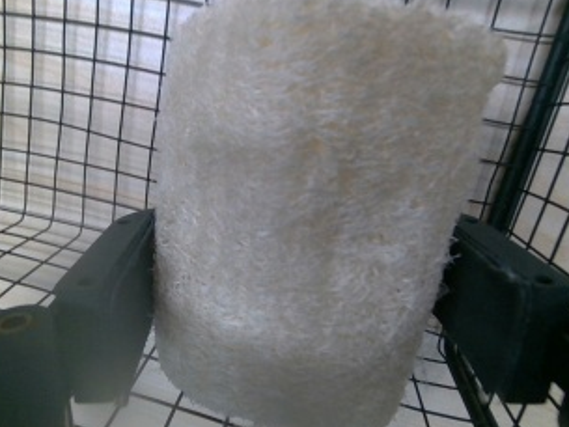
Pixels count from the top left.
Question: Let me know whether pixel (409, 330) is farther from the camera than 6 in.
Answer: no

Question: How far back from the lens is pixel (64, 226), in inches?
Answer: Somewhere near 6.4 in.

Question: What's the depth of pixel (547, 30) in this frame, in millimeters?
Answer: Roughly 126 mm.

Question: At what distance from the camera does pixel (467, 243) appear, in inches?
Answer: 3.3 in from the camera.

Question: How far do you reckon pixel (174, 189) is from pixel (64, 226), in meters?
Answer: It's about 0.121 m.

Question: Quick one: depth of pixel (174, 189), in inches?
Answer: Its depth is about 2.6 in.

